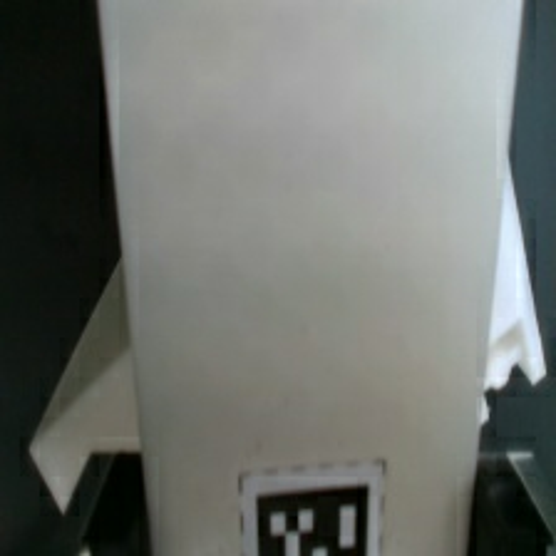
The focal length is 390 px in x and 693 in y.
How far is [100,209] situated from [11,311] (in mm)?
63

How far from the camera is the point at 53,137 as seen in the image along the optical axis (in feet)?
0.686

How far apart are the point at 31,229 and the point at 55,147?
0.031 metres

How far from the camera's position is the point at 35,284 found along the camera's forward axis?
0.732ft

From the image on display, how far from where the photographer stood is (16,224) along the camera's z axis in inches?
8.51

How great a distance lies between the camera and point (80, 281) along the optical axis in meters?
0.225

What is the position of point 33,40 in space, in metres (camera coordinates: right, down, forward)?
(-0.126, -0.066, 0.199)

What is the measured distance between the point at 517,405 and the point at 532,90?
116 millimetres

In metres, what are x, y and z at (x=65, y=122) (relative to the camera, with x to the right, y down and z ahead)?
(-0.114, -0.045, 0.208)

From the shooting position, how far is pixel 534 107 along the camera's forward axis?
0.749 ft

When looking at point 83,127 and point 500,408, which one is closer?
point 83,127

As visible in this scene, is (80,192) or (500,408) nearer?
(80,192)

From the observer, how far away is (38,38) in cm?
19.9

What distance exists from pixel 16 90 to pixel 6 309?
71 millimetres

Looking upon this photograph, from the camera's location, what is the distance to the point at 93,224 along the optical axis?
0.220 meters

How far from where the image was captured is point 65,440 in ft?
0.362
